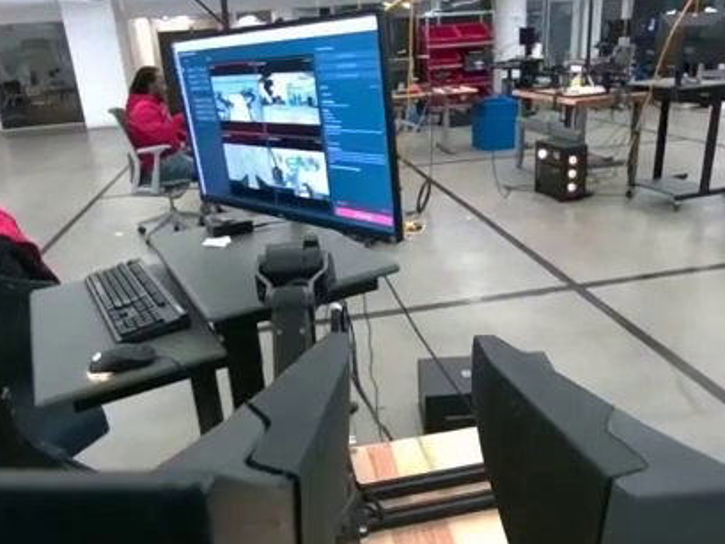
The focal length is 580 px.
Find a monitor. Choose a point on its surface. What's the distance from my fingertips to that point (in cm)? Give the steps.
Where the fingertips would meet: at (412, 356), depth: about 10.9 cm
Monitor: at (288, 91), depth: about 119.5 cm
Forward = object depth - fingertip depth = 119.5 - 10.9 = 108.6 cm
Right of the fingertips: about -15.4 cm
Down from the fingertips: about -36.6 cm
Total distance = sqrt(forward^2 + right^2 + down^2) = sqrt(108.6^2 + (-15.4)^2 + (-36.6)^2) = 115.6 cm
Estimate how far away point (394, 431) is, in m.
2.357
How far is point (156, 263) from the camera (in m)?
1.552
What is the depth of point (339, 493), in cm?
9.2
